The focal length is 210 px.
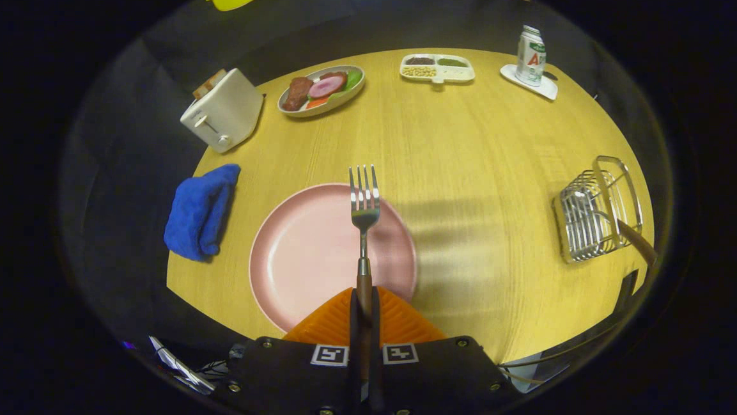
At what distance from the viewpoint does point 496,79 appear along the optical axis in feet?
1.06

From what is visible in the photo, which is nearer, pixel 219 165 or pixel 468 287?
pixel 468 287

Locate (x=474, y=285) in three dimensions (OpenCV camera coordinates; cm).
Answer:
(11.0, 9.2, 18.2)

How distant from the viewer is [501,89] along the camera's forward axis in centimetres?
30.6

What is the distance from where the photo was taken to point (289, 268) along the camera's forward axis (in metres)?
0.24

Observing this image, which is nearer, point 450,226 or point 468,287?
point 468,287

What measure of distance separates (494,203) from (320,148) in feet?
0.90

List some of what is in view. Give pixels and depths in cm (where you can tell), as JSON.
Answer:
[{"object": "pink plate", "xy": [310, 251], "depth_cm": 24.4}, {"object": "coaster", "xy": [543, 89]}, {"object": "white toaster", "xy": [224, 110], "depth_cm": 30.6}, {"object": "wire cutlery holder", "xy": [595, 210]}, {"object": "divided tray", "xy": [438, 68], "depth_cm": 35.1}, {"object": "blue cloth", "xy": [199, 213], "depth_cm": 25.4}]

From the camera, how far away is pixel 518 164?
0.752ft

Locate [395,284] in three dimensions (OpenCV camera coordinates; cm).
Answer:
(2.8, 9.0, 20.1)

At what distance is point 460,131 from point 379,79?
268mm

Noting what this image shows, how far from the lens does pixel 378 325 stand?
0.09 m

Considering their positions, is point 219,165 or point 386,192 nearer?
point 386,192

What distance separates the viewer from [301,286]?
8.88 inches

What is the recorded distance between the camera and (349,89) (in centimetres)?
37.1

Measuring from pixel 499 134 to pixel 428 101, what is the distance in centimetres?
14.8

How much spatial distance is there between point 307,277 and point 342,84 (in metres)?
0.41

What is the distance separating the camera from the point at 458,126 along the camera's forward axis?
283 mm
